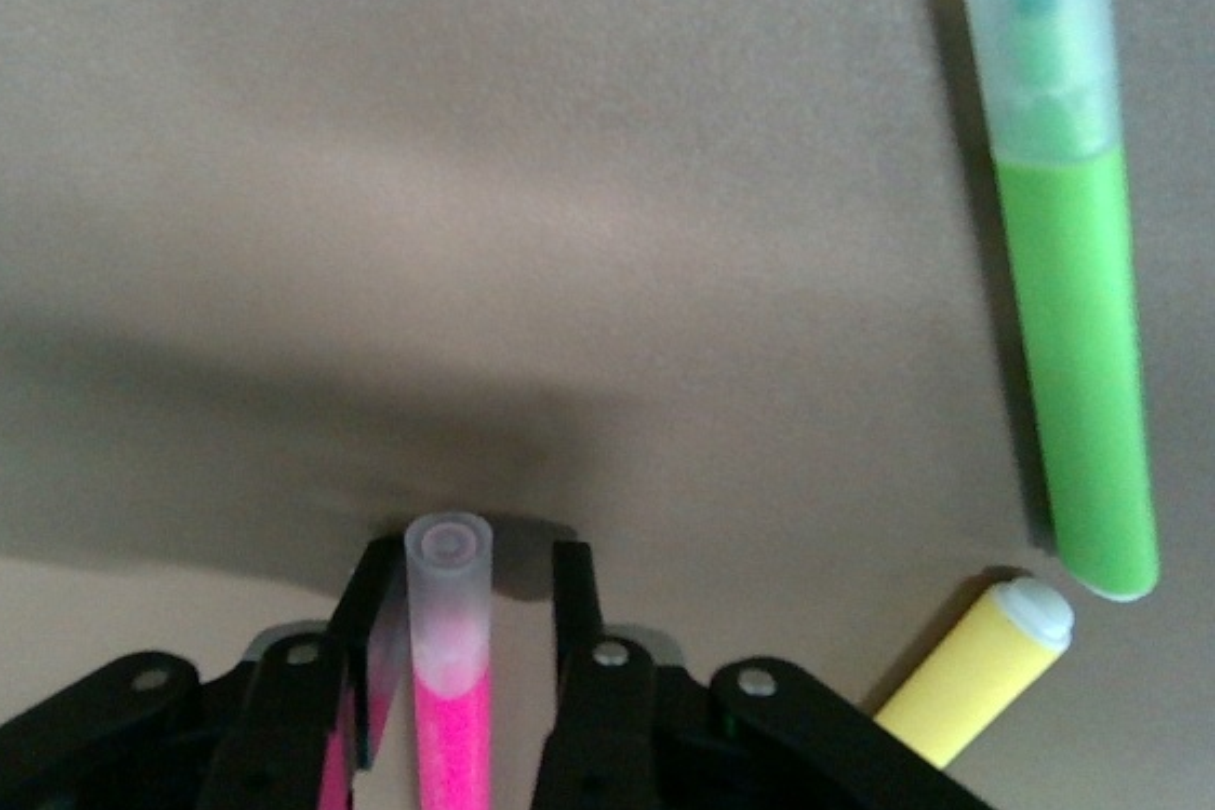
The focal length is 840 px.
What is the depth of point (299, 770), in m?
0.087
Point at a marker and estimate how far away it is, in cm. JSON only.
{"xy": [452, 690], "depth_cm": 15.6}
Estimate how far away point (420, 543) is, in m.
0.147
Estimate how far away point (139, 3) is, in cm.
10.4
